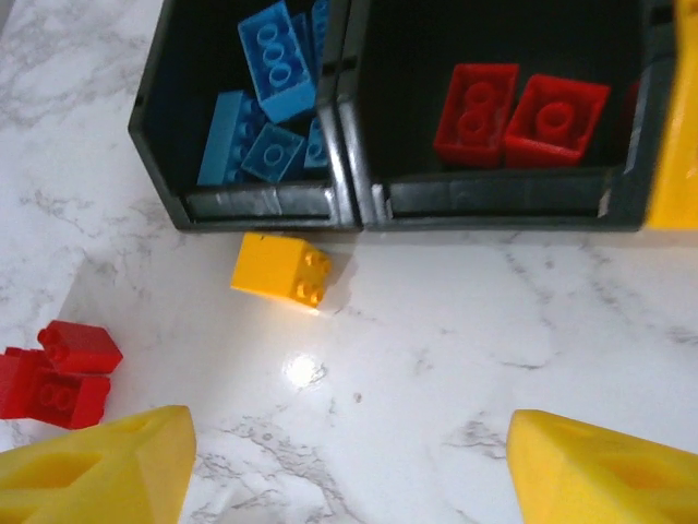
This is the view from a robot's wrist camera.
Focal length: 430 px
Estimate how far the yellow lego sits to the left or right of the gripper tips. 3.7 centimeters left
What depth would a depth sensor at the camera report for the yellow lego? 22.3 centimeters
